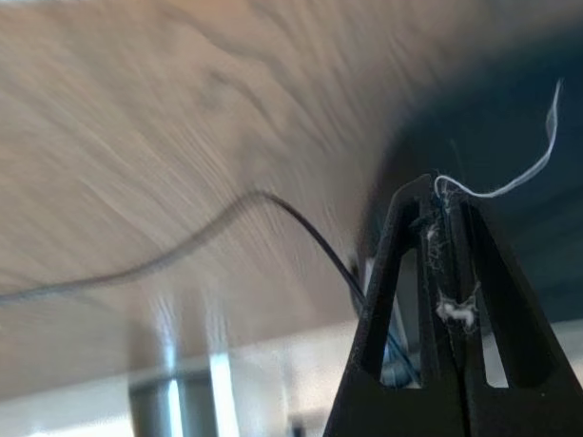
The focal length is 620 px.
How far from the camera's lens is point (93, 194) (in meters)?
0.61

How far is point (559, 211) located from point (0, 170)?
45.2 cm

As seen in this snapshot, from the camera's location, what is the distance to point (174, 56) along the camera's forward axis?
448mm

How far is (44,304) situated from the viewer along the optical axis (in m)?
0.86

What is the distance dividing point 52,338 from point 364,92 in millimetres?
687

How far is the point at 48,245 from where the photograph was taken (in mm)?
698

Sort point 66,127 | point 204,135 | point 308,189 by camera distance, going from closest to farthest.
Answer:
point 66,127
point 204,135
point 308,189

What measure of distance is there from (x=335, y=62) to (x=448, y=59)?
94mm

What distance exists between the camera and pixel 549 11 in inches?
17.67

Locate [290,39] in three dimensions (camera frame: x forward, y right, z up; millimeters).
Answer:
(446, 1, 127)

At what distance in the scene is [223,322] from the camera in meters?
1.06

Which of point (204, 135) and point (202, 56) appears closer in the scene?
point (202, 56)

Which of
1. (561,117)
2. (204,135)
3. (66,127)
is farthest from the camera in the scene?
(204,135)

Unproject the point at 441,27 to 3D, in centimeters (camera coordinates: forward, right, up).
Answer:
(45.1, 11.3, 14.3)

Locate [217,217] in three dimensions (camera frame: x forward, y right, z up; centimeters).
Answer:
(69.2, -7.8, 0.1)

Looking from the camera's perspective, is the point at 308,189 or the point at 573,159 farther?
the point at 308,189

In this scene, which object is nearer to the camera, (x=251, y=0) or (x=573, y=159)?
(x=573, y=159)

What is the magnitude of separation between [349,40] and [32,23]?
0.20m

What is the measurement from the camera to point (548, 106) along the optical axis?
400 millimetres

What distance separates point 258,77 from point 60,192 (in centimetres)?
23.5

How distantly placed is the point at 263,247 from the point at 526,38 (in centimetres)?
42.8

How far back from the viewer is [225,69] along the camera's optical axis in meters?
0.47

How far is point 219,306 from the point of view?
3.209ft
